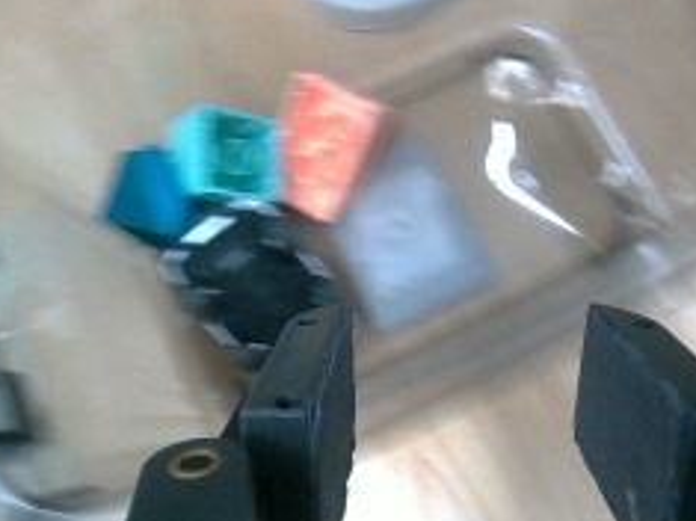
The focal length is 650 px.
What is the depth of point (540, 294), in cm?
25.7
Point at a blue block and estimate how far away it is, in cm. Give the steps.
Location: (223, 143)
Endpoints: (176, 153), (276, 153)
Span in the image = 276 - 176 = 100 px
Real span ≈ 3.6 cm
Depth = focal length * real span / span in the image = 650 * 3.6 / 100 = 23.4 cm
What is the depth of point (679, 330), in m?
0.252
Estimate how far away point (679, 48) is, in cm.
27.7
